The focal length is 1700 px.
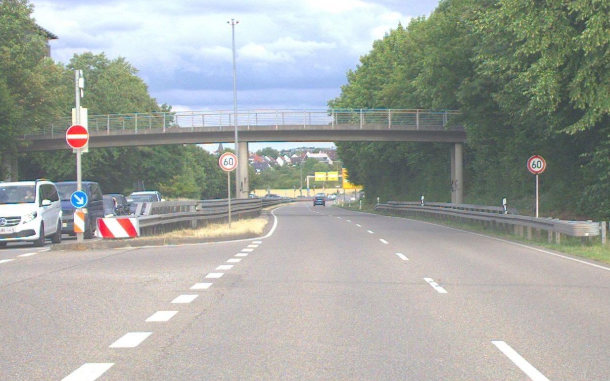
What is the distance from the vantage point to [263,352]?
613 inches

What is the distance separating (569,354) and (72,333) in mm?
5372

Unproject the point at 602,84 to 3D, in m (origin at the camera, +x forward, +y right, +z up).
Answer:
(47.39, 8.34, 2.95)

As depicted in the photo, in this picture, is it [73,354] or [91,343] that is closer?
[73,354]

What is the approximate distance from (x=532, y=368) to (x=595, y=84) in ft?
112

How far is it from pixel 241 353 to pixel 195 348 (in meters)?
0.71

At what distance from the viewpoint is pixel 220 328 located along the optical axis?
18497 millimetres

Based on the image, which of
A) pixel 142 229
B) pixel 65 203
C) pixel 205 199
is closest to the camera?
pixel 142 229

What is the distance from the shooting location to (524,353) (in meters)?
15.8

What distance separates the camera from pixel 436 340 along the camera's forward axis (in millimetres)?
16971

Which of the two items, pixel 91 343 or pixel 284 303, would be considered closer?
pixel 91 343

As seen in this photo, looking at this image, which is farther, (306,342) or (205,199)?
(205,199)

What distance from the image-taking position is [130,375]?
13.7 m

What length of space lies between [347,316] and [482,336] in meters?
2.91

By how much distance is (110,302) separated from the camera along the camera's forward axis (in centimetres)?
2271

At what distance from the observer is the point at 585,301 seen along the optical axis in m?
22.7

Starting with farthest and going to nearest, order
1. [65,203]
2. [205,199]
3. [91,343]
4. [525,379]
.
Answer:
[205,199]
[65,203]
[91,343]
[525,379]

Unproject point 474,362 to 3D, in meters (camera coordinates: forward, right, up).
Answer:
(14.87, 1.49, -1.51)

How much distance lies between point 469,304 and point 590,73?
26683 millimetres

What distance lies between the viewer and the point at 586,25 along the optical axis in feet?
161

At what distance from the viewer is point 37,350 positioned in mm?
15999

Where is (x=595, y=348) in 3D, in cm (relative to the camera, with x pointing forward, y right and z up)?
(1619, 278, -151)

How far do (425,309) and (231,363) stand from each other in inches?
277
